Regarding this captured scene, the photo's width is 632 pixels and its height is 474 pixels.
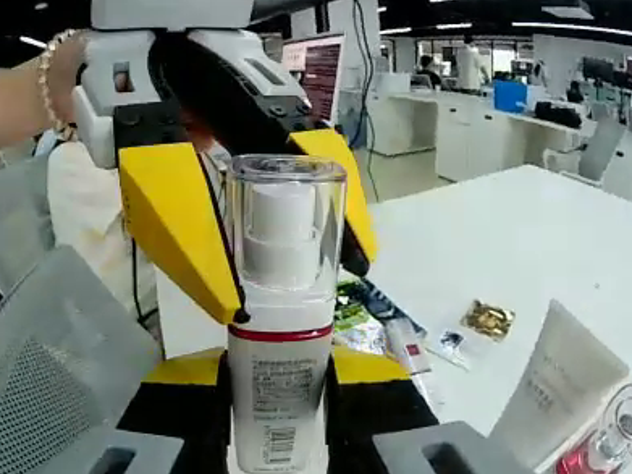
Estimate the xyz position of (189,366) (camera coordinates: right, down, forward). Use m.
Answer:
(-0.036, 0.039, 0.092)

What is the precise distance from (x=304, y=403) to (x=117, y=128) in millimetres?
96

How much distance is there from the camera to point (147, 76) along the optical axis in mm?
98

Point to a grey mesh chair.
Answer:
(8, 434)

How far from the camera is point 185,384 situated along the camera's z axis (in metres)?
0.082

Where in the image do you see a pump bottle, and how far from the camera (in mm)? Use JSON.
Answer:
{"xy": [283, 369], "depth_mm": 88}

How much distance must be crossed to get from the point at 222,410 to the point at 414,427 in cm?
4.9

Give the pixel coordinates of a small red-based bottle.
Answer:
(606, 439)

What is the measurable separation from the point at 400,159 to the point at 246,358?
3921 millimetres

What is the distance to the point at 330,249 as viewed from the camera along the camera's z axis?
0.082 metres

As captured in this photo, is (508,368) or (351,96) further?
(351,96)

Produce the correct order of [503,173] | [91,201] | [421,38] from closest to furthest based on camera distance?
[91,201] → [503,173] → [421,38]

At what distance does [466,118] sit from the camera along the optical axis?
261.4cm

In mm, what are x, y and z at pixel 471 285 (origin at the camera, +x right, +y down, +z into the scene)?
(232, 76, 471)

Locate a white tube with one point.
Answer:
(560,377)

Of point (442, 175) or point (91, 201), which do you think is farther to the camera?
point (442, 175)

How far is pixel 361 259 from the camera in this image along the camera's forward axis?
9.6 cm

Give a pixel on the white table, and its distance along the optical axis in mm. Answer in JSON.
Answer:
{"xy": [526, 256], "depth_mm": 527}

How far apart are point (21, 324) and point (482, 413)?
420 mm

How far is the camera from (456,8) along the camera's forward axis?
4.568m

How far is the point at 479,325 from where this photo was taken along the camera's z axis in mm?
392

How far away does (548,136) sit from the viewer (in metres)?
2.270
